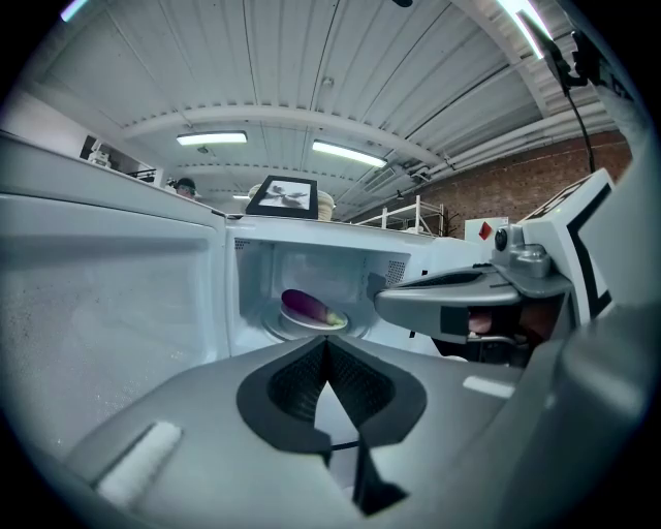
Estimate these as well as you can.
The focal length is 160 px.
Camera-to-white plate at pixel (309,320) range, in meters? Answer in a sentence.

It's 0.31 meters away.

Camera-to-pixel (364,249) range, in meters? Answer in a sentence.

It's 0.23 meters away.

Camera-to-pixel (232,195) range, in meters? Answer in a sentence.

It's 3.80 meters away.

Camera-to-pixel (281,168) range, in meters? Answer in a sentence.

It's 3.25 meters away.

